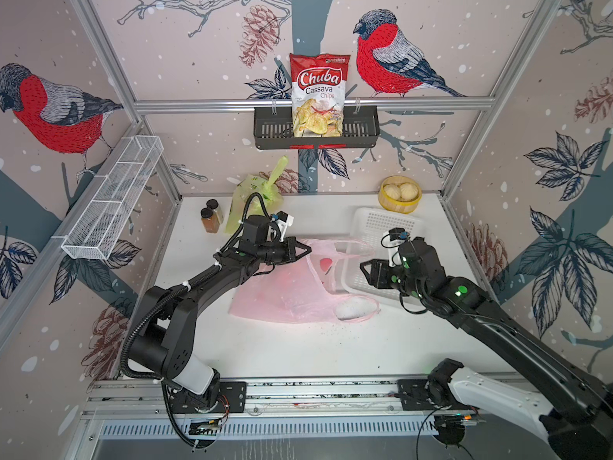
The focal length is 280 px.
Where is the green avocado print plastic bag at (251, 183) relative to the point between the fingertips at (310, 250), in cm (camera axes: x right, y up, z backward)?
-20.0, 21.6, -14.5
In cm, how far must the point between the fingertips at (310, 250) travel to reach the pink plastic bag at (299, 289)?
13.3
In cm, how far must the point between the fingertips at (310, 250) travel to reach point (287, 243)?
10.9
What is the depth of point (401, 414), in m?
0.724
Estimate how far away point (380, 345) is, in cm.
83.8
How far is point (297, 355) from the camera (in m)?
0.819
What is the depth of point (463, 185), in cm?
118.3
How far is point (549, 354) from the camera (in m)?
0.433
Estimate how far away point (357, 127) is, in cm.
95.6
